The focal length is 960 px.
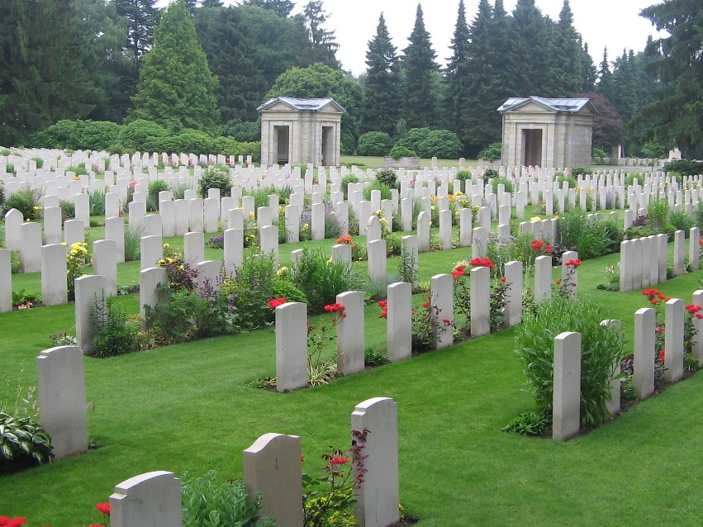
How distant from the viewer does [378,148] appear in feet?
185

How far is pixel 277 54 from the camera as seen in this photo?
69.6 meters

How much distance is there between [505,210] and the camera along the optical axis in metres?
16.8

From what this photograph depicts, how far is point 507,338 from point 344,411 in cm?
311

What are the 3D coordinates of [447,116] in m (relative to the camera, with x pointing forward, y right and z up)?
(61.14, 6.11, 9.35)

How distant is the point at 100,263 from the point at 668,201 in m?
14.7

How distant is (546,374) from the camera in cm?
701

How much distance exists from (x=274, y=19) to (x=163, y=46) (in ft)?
64.7

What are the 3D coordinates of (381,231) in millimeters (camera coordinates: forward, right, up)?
(15349, 477, 510)

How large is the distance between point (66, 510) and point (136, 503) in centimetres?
167

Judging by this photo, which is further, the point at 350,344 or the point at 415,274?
the point at 415,274

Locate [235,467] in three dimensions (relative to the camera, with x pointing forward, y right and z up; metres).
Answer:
(5.85, -0.72, -1.26)

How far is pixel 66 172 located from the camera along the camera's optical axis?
24.0 meters

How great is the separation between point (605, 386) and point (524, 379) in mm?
1315

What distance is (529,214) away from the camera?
23.0 meters

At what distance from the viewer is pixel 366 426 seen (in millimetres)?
4933

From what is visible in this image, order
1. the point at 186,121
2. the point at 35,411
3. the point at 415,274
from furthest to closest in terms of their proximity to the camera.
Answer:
the point at 186,121, the point at 415,274, the point at 35,411

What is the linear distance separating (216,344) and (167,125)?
44.7m

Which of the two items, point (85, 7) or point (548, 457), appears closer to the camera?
point (548, 457)

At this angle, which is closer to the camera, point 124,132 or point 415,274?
point 415,274

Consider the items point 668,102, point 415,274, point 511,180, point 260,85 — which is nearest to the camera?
point 415,274

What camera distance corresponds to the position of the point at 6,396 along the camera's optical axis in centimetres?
714

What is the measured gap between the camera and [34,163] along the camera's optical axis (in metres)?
26.7
